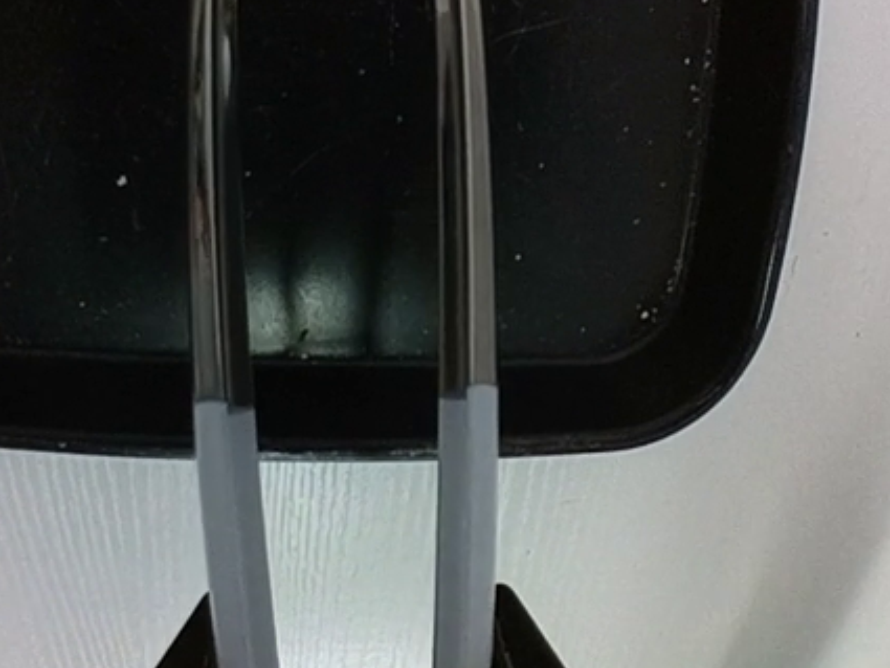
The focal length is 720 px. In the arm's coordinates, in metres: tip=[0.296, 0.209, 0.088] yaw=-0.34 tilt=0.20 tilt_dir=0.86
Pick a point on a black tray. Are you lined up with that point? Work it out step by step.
Black tray: at (717, 65)
Where the gripper would land: (333, 370)
Error right in the picture ≈ 0.100 m
Error up in the picture ≈ 0.076 m
Picture right, in the arm's axes = (cos(yaw), sin(yaw)) = (cos(-0.34), sin(-0.34)) = (0.943, -0.333)
Picture up, in the arm's axes = (-sin(yaw), cos(yaw)) = (0.333, 0.943)
Move = error right × picture right + error up × picture up = 0.100 × (0.943, -0.333) + 0.076 × (0.333, 0.943) = (0.120, 0.038) m
New position = tip + move = (0.296, 0.209) + (0.120, 0.038) = (0.416, 0.247) m
Distance to move = √(0.120² + 0.038²) = 0.126 m
Lined up (within 0.02 m)? 0.126 ≥ 0.02, so no
